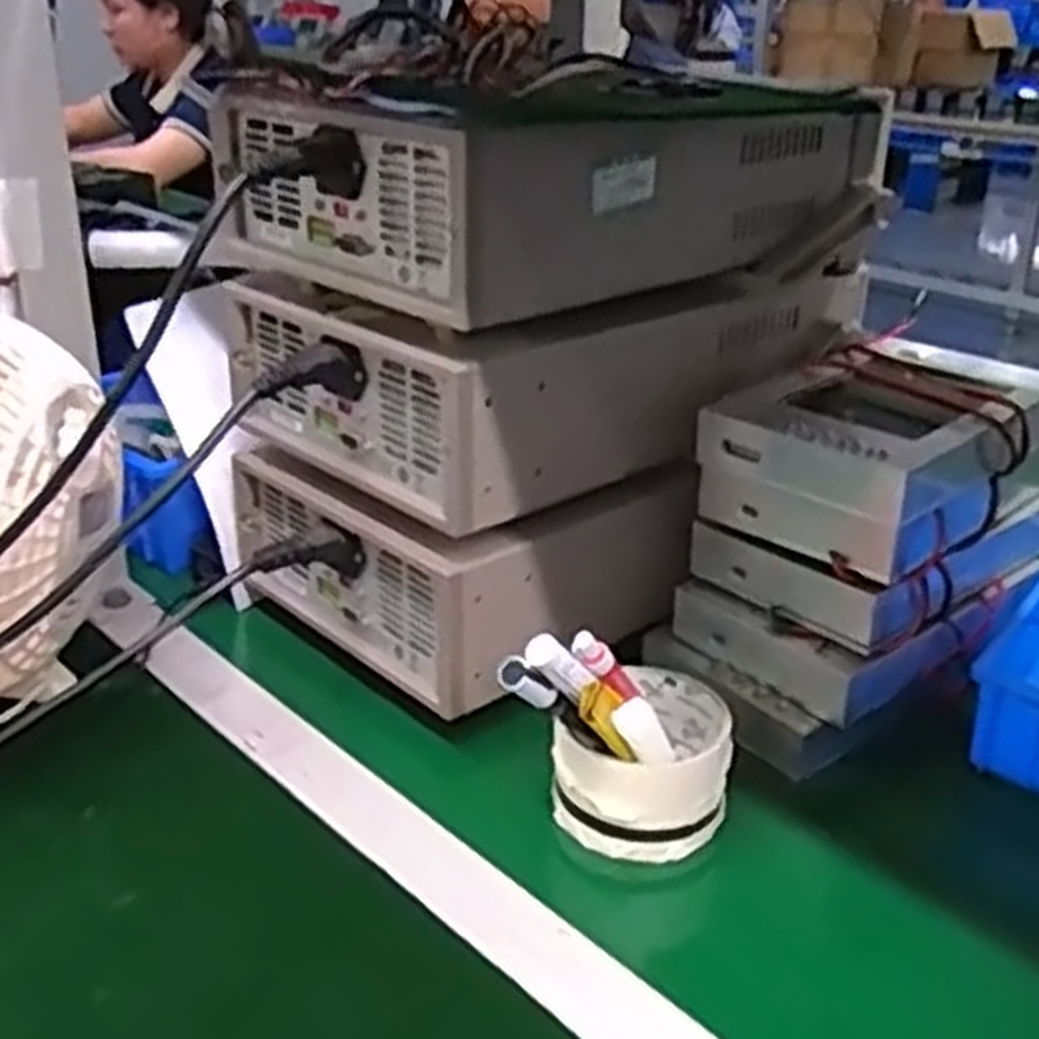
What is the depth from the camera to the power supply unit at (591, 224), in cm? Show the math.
Edge pixels: (219, 174), (880, 179)
True size across the view ~ 37.5 cm
Apparent size = sqrt((880 - 219)**2 + (179 - 174)**2) = 661 px
Focal length ~ 1190 px
Distance = focal length * true size / apparent size = 1190 * 37.5 / 661 = 67.5 cm
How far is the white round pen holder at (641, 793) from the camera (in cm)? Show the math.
Edge pixels: (642, 665), (642, 863)
True size across the view ~ 9.8 cm
Apparent size = 863 - 665 = 198 px
Distance = focal length * true size / apparent size = 1190 * 9.8 / 198 = 58.9 cm
